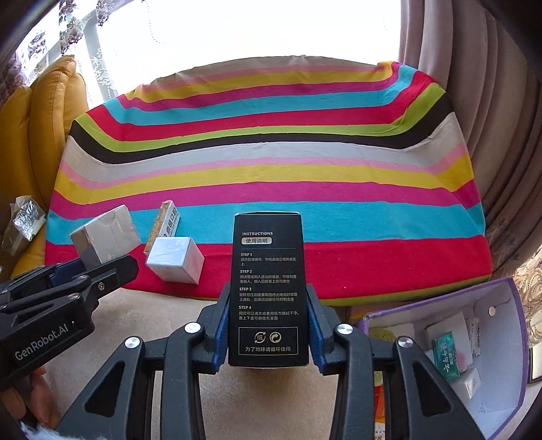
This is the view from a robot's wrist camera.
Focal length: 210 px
(1) width check, the upright black box near <268, 281> vs 0.7 inches: is it wider
Yes or no?
Solution: Yes.
(2) Which of the gold-and-white carton and the upright black box near <268, 281> is at the greater distance from the camera?
Solution: gold-and-white carton
(3) How far off is the small white box near <176, 259> from whoever took this picture in inches?
Solution: 7.0
